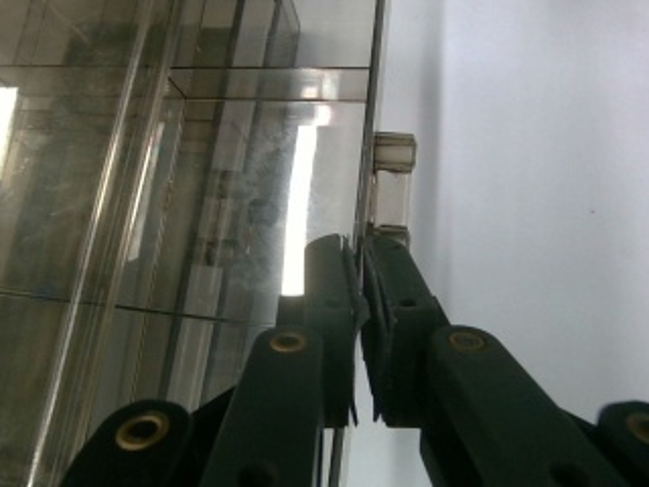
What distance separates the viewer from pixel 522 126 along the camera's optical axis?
20.6 centimetres

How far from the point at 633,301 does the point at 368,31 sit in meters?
0.17

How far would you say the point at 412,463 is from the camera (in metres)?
0.18

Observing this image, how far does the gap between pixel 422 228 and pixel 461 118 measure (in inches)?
2.22

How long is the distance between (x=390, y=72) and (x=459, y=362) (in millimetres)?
183

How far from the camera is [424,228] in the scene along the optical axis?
0.661 ft

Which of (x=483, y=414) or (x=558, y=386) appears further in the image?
(x=558, y=386)

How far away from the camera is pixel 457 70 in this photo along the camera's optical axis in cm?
21.5

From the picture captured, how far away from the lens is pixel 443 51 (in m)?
0.22

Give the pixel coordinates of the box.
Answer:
(102, 203)

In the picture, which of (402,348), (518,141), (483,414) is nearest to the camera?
(483,414)

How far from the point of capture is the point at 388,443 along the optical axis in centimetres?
18.6

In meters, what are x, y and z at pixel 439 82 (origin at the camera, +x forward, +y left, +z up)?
(0.215, -0.055, 0.078)

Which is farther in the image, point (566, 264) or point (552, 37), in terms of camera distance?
point (552, 37)

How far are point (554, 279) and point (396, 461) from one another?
103mm

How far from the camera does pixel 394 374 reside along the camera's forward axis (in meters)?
0.08

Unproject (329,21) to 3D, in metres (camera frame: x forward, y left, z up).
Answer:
(0.228, -0.002, 0.115)

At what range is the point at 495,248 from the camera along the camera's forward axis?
0.644 ft
